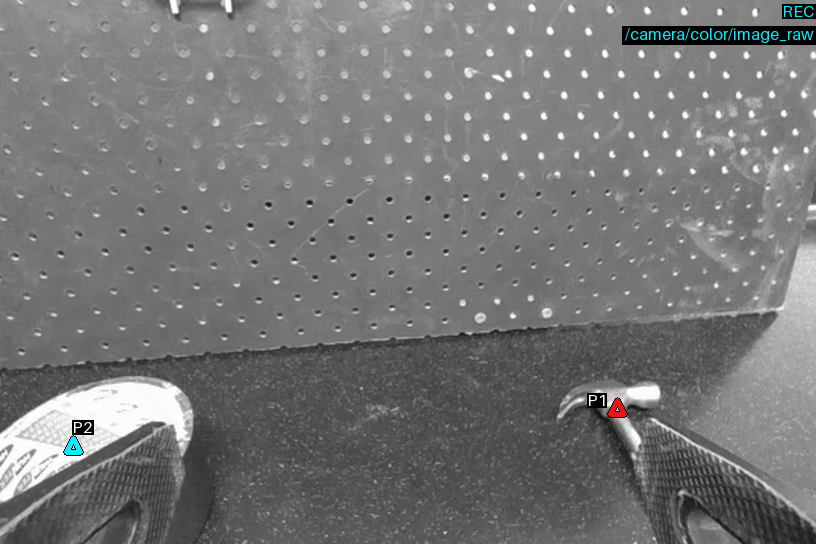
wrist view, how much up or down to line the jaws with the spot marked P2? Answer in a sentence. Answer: Relative to where the jaws point in the wrist view, the spot marked P2 is 10.7 cm down.
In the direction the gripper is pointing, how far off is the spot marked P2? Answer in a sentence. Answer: The forward distance from the fingertips along the approach axis to the spot marked P2 is 9.1 cm.
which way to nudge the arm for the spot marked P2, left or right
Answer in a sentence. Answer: Aligning the TCP with the spot marked P2 requires a shift to the left.
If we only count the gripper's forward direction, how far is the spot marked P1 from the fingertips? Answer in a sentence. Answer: The gripper's remaining advance to be level with the spot marked P1 is 15.0 cm.
